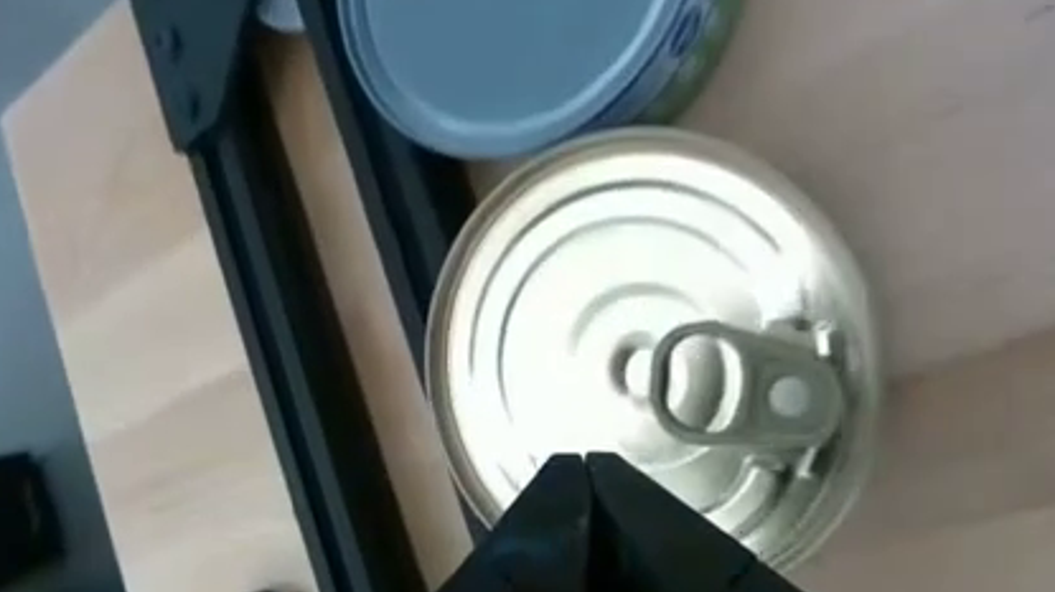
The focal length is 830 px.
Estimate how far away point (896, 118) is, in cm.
16.1
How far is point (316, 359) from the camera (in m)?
0.230
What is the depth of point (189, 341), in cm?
27.7
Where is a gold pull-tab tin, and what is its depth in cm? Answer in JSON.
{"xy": [664, 379], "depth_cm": 14.8}
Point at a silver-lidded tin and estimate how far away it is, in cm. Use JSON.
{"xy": [552, 316], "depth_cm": 15.9}
